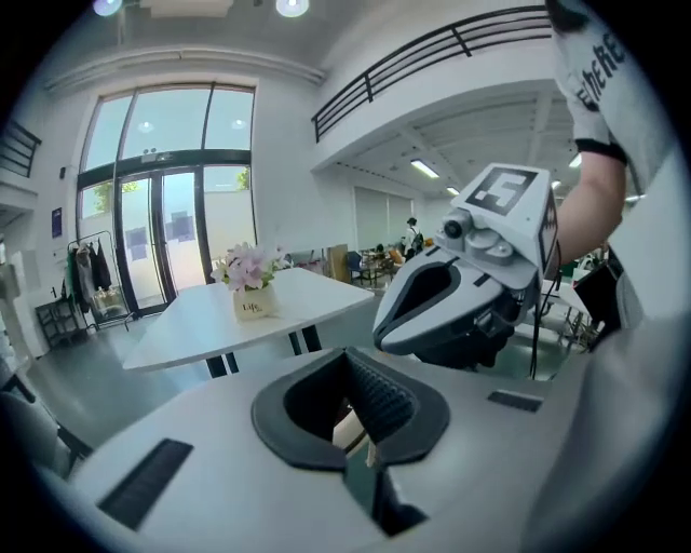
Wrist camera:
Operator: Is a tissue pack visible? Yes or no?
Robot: no
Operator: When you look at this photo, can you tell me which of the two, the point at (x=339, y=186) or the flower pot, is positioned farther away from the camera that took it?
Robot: the point at (x=339, y=186)
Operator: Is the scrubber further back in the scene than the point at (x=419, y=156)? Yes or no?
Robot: no scrubber in view
